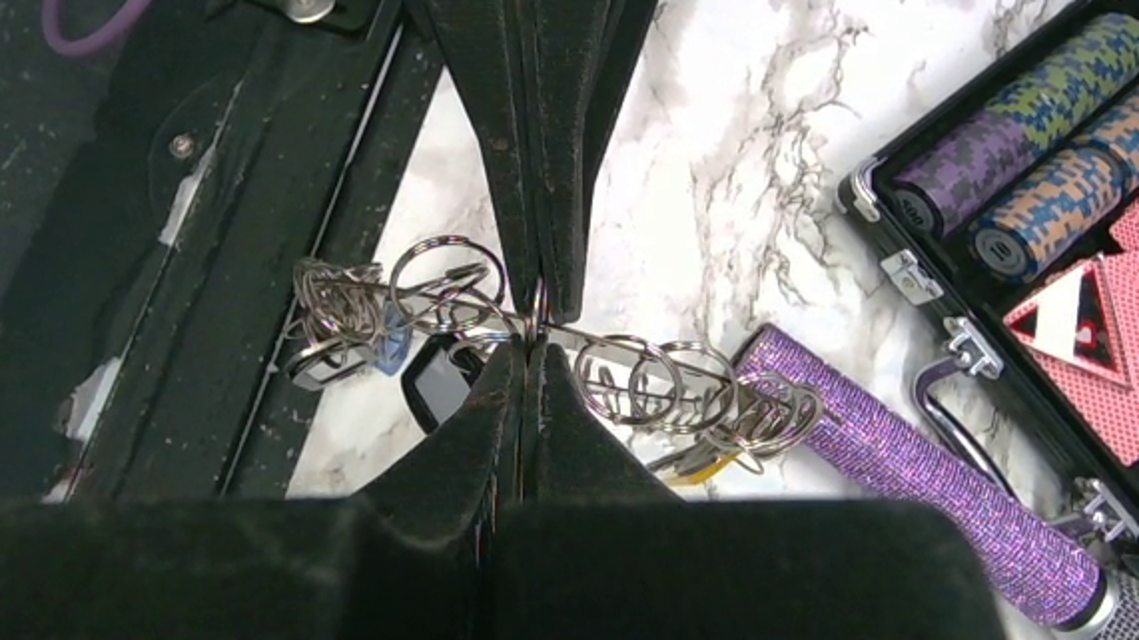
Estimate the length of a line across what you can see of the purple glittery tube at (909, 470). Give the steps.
Actual span ≈ 18.5 cm
Edge pixels: (750, 347), (1086, 607)
Span in pixels = √((1086 - 750)² + (607 - 347)²) = 425 px
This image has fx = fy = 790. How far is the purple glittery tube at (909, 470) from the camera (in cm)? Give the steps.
Depth = focal length · actual span / span in pixels = 790 · 18.5 / 425 = 34.4 cm
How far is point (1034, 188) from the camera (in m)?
0.390
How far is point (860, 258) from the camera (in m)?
0.417
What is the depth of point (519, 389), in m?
0.119
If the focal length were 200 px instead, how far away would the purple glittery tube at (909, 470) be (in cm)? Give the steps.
Depth = focal length · actual span / span in pixels = 200 · 18.5 / 425 = 8.7 cm
